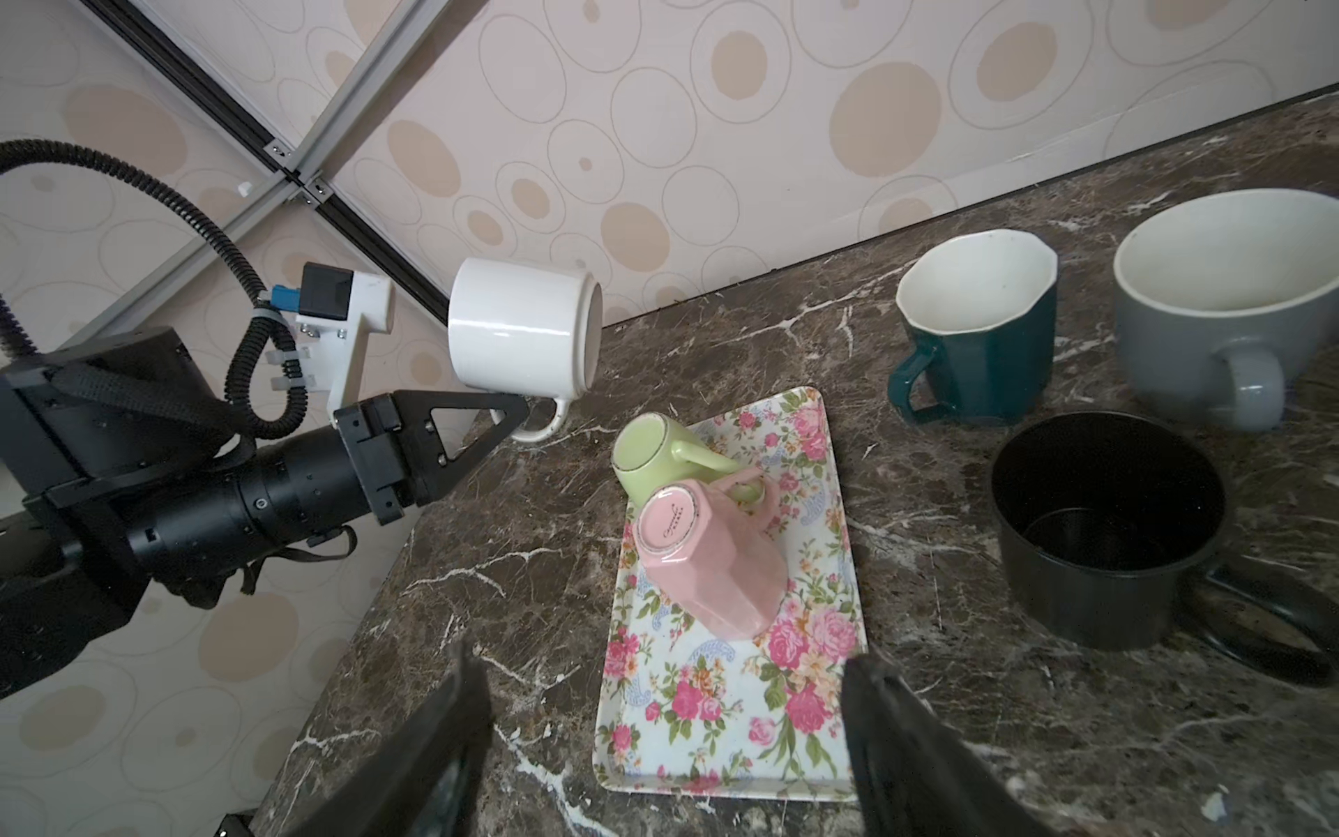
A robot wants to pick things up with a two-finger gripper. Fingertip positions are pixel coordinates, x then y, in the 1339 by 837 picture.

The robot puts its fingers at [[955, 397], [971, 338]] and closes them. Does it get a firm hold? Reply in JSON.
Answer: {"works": true}

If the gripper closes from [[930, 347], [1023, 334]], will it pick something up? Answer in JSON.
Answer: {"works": false, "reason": "too_narrow"}

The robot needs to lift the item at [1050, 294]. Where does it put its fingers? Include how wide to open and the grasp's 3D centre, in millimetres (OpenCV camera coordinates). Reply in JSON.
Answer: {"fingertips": [[898, 338], [1067, 325]], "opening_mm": 90, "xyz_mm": [196, -49, 298]}

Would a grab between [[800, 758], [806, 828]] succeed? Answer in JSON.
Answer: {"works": true}

